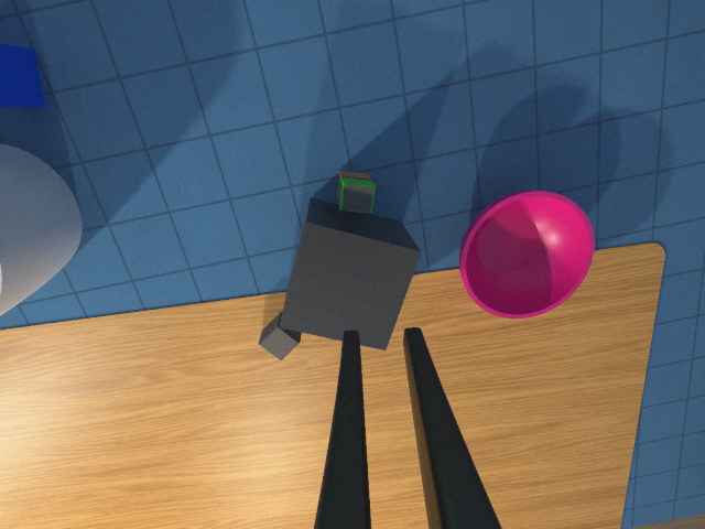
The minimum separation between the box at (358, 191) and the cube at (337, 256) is 8 mm.
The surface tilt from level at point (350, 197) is 0°.
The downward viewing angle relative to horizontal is 69°.
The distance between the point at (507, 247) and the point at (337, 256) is 130 mm.
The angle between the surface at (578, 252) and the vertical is 14°.
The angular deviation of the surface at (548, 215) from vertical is 40°.
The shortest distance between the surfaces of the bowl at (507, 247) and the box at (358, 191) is 62 mm.
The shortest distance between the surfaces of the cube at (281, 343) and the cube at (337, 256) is 22 mm.
